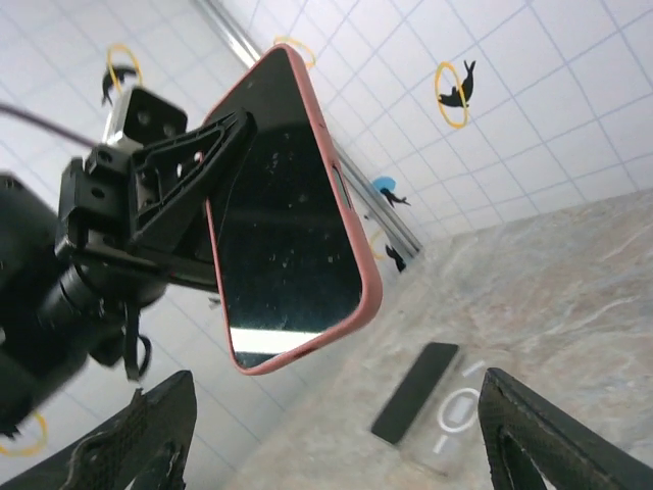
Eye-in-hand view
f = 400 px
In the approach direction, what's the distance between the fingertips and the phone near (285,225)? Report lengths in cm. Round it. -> 8
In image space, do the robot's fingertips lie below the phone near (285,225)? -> yes
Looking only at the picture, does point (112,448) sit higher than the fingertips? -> no
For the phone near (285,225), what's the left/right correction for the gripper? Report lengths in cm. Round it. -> left by 2
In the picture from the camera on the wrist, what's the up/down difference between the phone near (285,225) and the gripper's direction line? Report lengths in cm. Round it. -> up by 1
